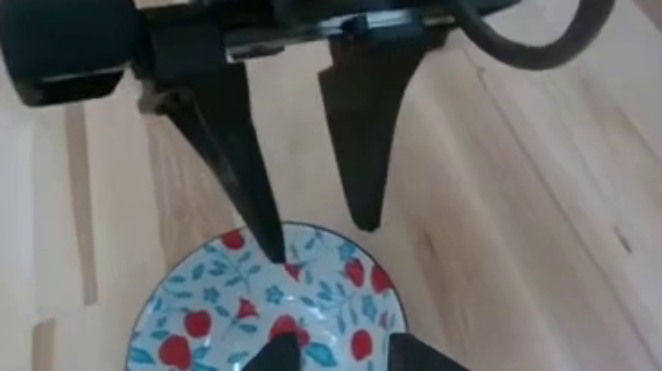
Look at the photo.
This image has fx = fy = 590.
For the fingertips to be even with the floral bowl at (232, 300), the arm must advance six inches.
